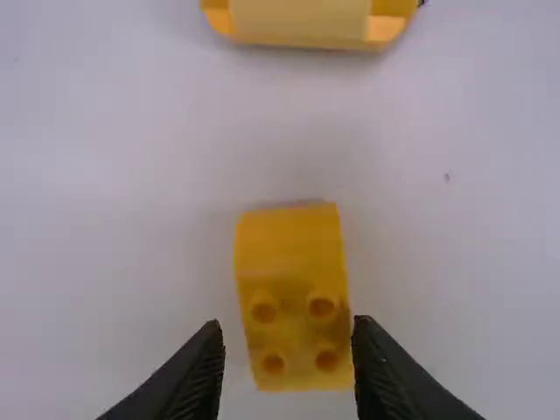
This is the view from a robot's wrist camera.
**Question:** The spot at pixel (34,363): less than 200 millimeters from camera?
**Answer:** yes

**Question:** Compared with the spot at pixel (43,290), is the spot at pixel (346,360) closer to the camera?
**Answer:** yes

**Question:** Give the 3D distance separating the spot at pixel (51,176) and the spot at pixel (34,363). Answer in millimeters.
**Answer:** 81 millimeters

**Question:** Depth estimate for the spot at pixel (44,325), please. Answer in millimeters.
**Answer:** 137 millimeters

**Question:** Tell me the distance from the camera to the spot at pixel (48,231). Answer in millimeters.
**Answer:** 129 millimeters

